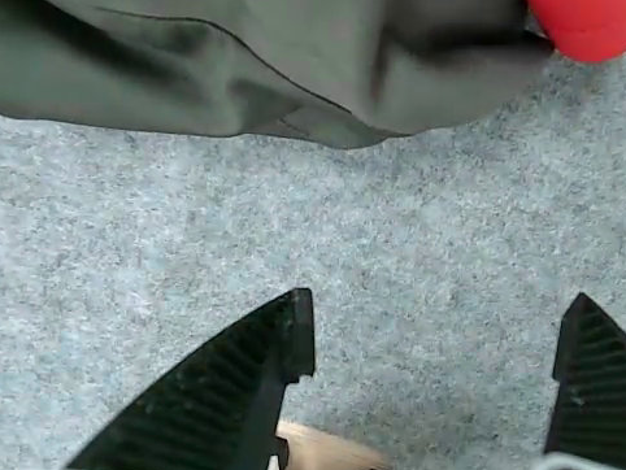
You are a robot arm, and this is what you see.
### Estimate the camera's range to the surface at (x=426, y=225). (Unit: inches) Digits only.
8

### How much distance lies between the surface at (x=426, y=225) and the surface at (x=9, y=333), point to point, in inches? Digits only.
7

### Say which is nearer to the lens: the surface at (x=164, y=79) or the surface at (x=9, y=333).
surface at (x=164, y=79)

